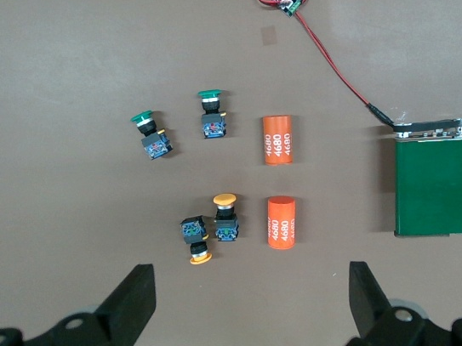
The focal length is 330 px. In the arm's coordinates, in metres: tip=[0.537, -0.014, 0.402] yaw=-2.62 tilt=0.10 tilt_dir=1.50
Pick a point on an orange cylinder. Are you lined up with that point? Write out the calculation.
Orange cylinder: at (281, 205)
Spot straight below the gripper: (280, 145)
Error right in the picture ≈ -0.002 m
Error up in the picture ≈ -0.098 m
Picture right, in the arm's axes = (cos(yaw), sin(yaw)) = (cos(-2.62), sin(-2.62)) = (-0.867, -0.498)
Picture up, in the arm's axes = (-sin(yaw), cos(yaw)) = (0.498, -0.867)
Move = error right × picture right + error up × picture up = -0.002 × (-0.867, -0.498) + (-0.098) × (0.498, -0.867) = (-0.047, 0.086) m
New position = tip + move = (0.537, -0.014) + (-0.047, 0.086) = (0.490, 0.072) m
Length of the move = √((-0.047)² + 0.086²) = 0.098 m
Lined up (within 0.02 m)? 0.098 ≥ 0.02, so no
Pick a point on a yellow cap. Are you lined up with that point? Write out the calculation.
Yellow cap: at (225, 199)
Spot straight below the gripper: (280, 145)
Error right in the picture ≈ -0.096 m
Error up in the picture ≈ -0.093 m
Picture right, in the arm's axes = (cos(yaw), sin(yaw)) = (cos(-2.62), sin(-2.62)) = (-0.867, -0.498)
Picture up, in the arm's axes = (-sin(yaw), cos(yaw)) = (0.498, -0.867)
Move = error right × picture right + error up × picture up = -0.096 × (-0.867, -0.498) + (-0.093) × (0.498, -0.867) = (0.037, 0.128) m
New position = tip + move = (0.537, -0.014) + (0.037, 0.128) = (0.574, 0.114) m
Length of the move = √(0.037² + 0.128²) = 0.133 m
Lined up (within 0.02 m)? 0.133 ≥ 0.02, so no
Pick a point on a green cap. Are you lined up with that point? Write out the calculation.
Green cap: at (145, 116)
Spot straight below the gripper: (280, 145)
Error right in the picture ≈ -0.225 m
Error up in the picture ≈ 0.052 m
Picture right, in the arm's axes = (cos(yaw), sin(yaw)) = (cos(-2.62), sin(-2.62)) = (-0.867, -0.498)
Picture up, in the arm's axes = (-sin(yaw), cos(yaw)) = (0.498, -0.867)
Move = error right × picture right + error up × picture up = -0.225 × (-0.867, -0.498) + 0.052 × (0.498, -0.867) = (0.221, 0.067) m
New position = tip + move = (0.537, -0.014) + (0.221, 0.067) = (0.758, 0.053) m
Length of the move = √(0.221² + 0.067²) = 0.231 m
Lined up (within 0.02 m)? 0.231 ≥ 0.02, so no
